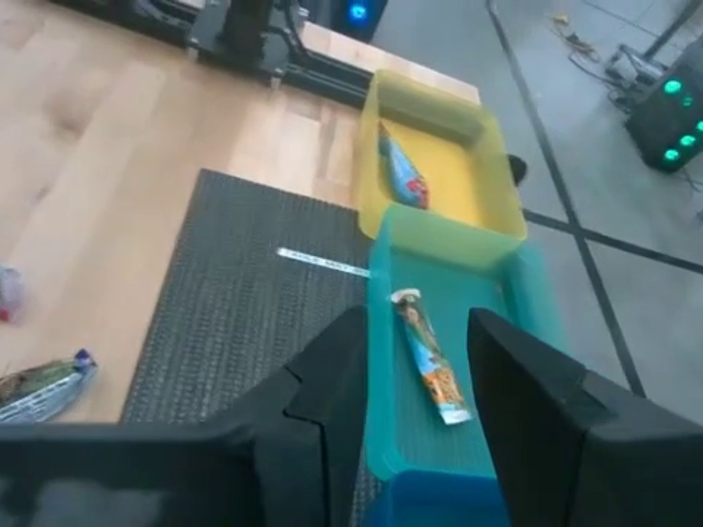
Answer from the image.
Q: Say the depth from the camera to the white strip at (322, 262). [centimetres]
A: 48.7 cm
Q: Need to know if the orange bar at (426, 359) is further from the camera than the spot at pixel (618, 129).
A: nope
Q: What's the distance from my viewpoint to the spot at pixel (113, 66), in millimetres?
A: 553 mm
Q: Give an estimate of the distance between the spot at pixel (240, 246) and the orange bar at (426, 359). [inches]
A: 8.2 in
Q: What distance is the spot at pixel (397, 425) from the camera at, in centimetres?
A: 40.7 cm
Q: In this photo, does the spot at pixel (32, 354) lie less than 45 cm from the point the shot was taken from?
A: yep
